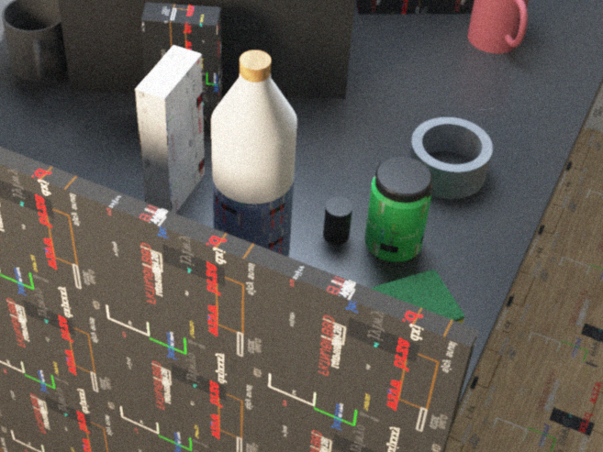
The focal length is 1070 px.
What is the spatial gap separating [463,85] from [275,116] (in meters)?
0.525

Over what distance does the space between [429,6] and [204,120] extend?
0.429 m

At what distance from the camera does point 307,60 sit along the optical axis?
1.440m

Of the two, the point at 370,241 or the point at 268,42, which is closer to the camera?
the point at 370,241

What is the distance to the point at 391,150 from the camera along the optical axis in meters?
1.421

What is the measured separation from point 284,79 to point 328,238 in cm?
27.6

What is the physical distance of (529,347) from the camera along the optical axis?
215.4 centimetres

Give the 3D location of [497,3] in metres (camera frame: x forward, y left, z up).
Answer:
(1.511, -0.274, 0.312)

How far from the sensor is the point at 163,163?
1253mm

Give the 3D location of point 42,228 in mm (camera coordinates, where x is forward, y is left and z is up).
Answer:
(1059, 258, -3)

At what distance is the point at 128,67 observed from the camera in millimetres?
1444

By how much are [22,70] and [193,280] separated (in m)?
0.614

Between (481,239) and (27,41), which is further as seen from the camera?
(27,41)

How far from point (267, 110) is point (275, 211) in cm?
13.1

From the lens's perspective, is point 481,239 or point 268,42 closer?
point 481,239

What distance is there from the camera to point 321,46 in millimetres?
1422

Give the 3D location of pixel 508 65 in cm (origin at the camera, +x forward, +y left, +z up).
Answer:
(155.5, -29.8, 23.1)

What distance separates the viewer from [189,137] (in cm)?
128.4

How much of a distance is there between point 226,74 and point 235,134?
40.5 centimetres

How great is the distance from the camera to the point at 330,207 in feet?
4.177

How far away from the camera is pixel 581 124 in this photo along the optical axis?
58.02 inches
